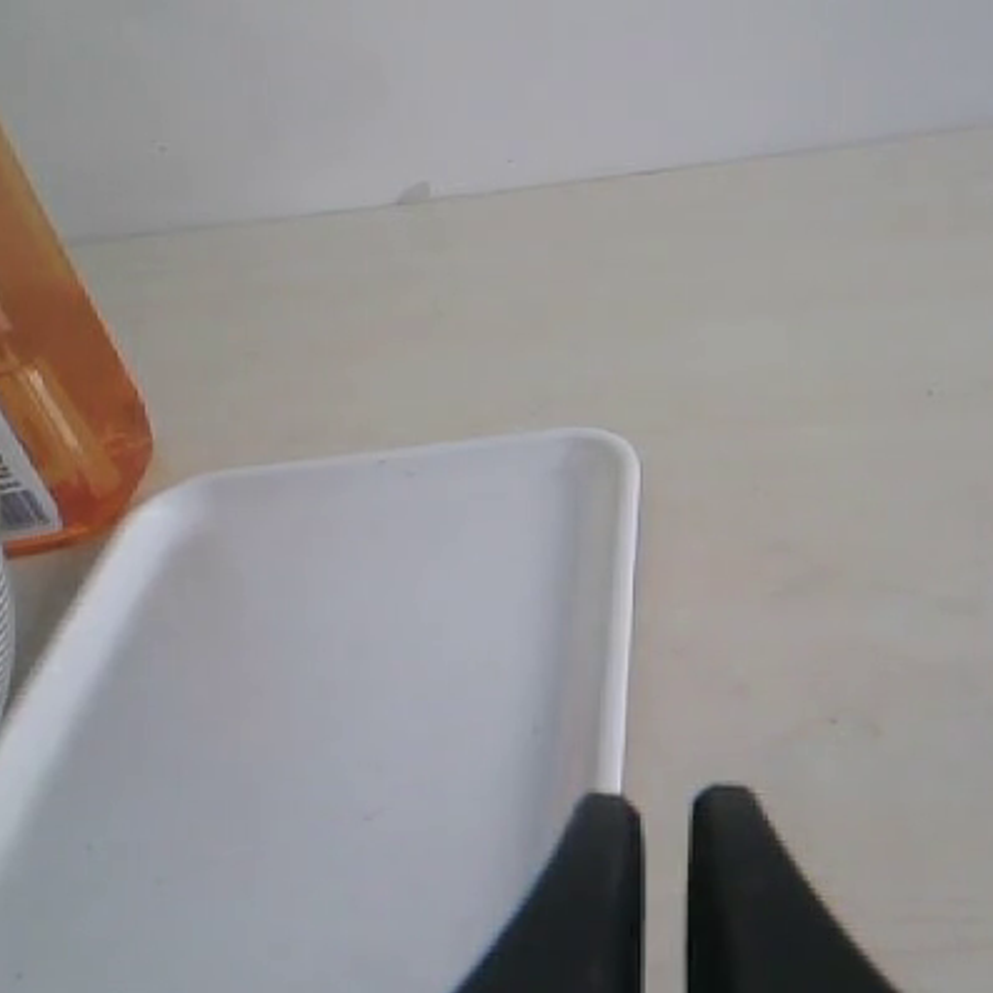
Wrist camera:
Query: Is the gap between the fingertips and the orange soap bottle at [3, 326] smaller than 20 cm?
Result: No.
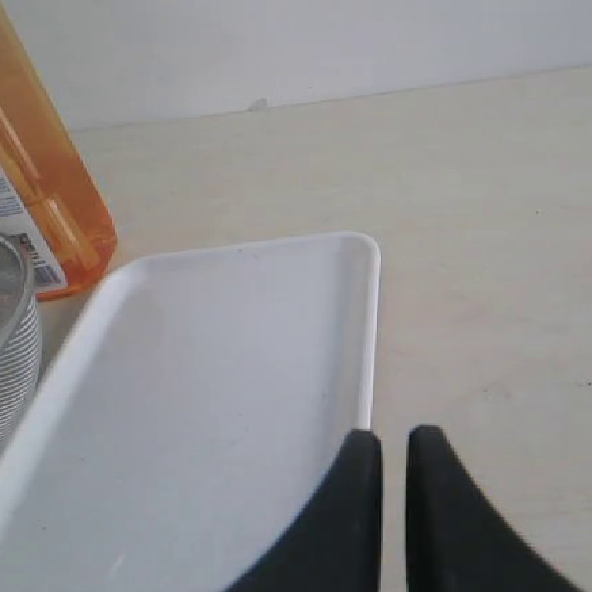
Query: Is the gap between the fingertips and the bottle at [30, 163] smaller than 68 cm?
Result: Yes.
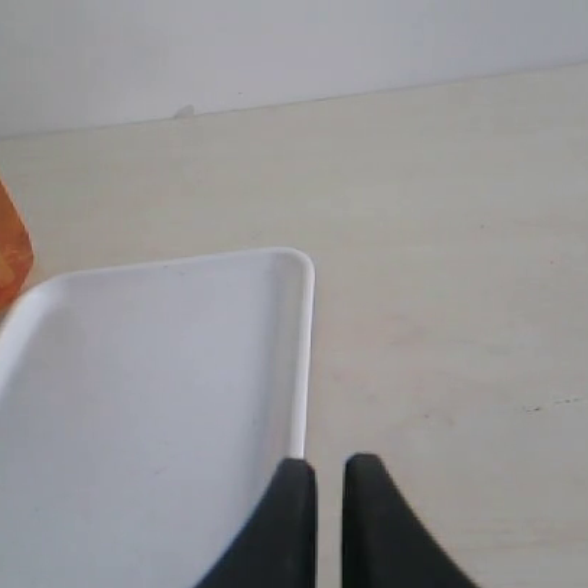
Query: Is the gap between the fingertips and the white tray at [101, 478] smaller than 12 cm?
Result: No.
